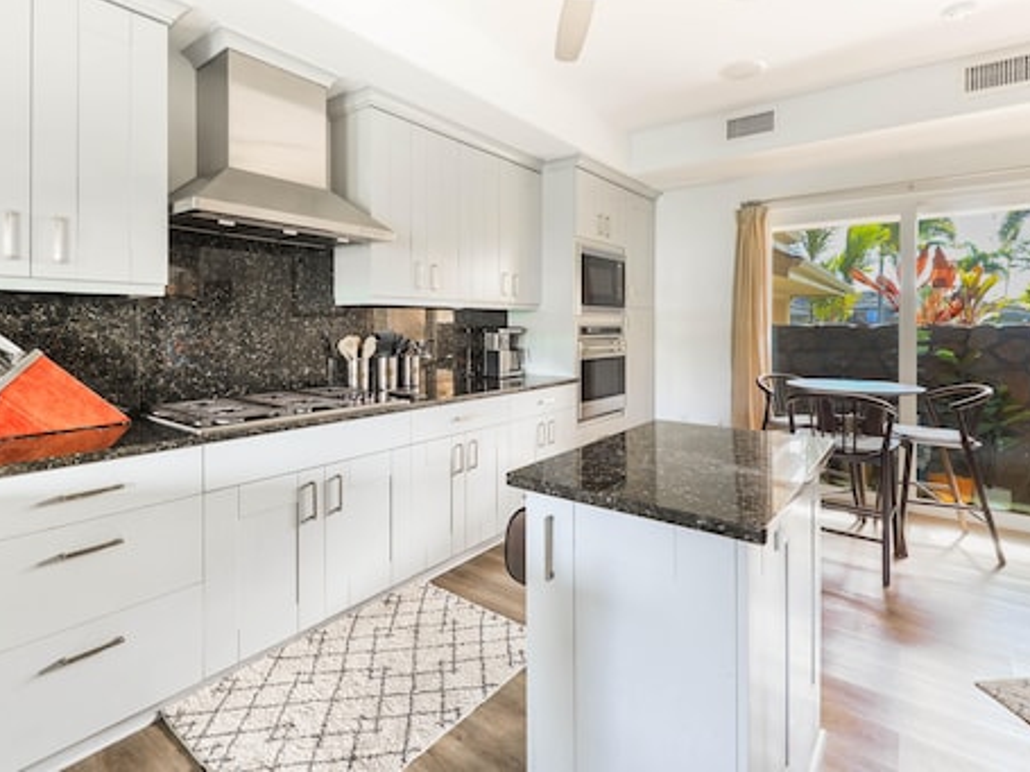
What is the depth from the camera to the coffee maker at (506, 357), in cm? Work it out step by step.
Edge pixels: (497, 327), (497, 387)
Physical size across the line of sight ≈ 38.7 cm
Size in pixels = 387 - 327 = 60 px
Focal length ≈ 590 px
Depth = focal length · physical size / size in pixels = 590 · 38.7 / 60 = 380.6 cm
